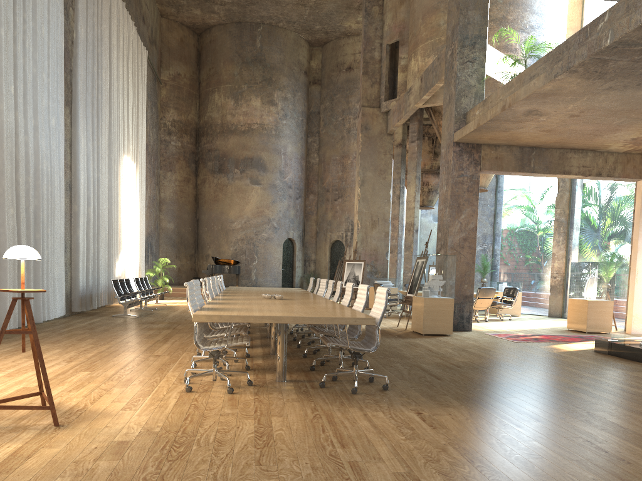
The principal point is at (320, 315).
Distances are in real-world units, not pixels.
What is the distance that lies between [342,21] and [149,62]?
26.7 feet

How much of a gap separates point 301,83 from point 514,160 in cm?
1603

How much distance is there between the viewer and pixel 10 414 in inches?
165

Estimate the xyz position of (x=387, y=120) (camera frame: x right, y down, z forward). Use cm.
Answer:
(215, -632, 1789)

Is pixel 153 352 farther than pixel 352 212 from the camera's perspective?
No

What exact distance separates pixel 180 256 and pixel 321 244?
648 cm

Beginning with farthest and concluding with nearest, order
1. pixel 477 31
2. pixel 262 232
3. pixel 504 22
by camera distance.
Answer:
pixel 262 232
pixel 504 22
pixel 477 31

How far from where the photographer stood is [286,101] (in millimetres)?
24107

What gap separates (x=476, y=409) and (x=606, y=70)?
16.9ft

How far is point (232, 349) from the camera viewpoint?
7140 mm

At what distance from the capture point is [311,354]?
25.3 ft

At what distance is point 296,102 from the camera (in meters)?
24.6

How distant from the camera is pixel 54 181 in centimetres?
1063

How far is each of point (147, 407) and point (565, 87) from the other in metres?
7.06

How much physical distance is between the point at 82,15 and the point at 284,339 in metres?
10.6

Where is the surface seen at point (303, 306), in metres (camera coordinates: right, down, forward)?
(-0.19, -0.09, 6.18)

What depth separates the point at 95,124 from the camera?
13.2 metres

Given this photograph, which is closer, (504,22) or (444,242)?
(444,242)

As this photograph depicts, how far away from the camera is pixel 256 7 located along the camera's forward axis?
72.1ft

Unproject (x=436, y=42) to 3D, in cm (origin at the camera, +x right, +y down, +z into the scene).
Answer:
(304, -721, 1456)

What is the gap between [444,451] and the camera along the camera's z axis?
3631mm

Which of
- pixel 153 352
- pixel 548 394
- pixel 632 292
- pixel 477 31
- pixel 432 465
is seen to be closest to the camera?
pixel 432 465

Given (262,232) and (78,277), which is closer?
(78,277)
